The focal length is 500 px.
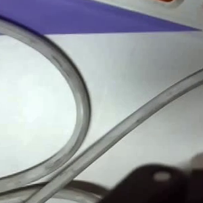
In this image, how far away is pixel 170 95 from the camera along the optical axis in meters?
0.338

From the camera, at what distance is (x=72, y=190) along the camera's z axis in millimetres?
357

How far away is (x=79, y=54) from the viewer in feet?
1.127

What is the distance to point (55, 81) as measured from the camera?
34.7 cm

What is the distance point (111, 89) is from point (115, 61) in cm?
2.0

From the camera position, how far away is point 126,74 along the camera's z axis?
1.126 ft

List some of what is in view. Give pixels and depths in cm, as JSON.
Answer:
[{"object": "purple sheet", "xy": [50, 8], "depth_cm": 33.7}]

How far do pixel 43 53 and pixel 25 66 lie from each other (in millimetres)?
17

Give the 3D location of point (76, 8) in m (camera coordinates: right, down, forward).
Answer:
(-0.016, -0.061, 0.335)

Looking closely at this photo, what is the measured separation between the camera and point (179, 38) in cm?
33.4

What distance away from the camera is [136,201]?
0.110 metres

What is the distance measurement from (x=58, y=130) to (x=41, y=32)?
0.221ft

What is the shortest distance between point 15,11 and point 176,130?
13.2 cm

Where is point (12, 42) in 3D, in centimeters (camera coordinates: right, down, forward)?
(-5.6, -3.9, 34.4)

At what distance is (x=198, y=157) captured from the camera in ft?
1.149
